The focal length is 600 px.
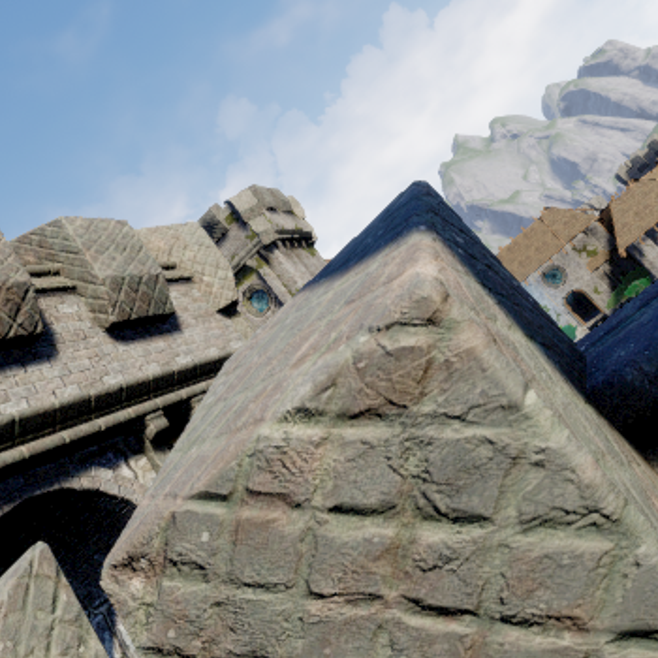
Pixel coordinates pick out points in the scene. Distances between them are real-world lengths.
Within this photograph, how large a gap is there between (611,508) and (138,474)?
7609 millimetres

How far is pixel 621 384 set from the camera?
175 centimetres

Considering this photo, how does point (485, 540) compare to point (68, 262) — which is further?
point (68, 262)

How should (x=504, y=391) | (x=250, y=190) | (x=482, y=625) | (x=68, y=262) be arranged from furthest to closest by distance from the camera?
(x=250, y=190) > (x=68, y=262) > (x=482, y=625) > (x=504, y=391)

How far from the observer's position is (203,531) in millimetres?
1711

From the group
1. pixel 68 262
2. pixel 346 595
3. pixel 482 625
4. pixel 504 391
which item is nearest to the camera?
pixel 504 391

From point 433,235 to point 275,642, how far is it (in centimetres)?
115

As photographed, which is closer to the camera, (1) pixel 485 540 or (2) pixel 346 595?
(1) pixel 485 540

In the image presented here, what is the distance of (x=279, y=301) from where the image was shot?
36.6m

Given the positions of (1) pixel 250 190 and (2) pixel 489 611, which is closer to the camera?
(2) pixel 489 611

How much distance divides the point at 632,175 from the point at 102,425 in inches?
2866

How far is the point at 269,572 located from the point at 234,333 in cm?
951

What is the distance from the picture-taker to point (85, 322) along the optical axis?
8.38 meters

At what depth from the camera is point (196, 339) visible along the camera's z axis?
10.0m

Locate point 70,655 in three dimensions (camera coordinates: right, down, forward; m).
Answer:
(-1.35, 1.66, 3.46)

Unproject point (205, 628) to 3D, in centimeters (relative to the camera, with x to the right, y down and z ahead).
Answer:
(-33, 77, 174)

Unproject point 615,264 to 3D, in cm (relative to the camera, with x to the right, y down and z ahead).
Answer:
(2292, -547, 4780)

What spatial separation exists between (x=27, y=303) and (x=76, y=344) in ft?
3.18

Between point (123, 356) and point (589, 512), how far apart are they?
314 inches

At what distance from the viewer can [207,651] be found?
68.9 inches

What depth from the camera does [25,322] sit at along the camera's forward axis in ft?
23.4

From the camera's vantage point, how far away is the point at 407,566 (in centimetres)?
148

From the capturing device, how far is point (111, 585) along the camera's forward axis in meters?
1.87
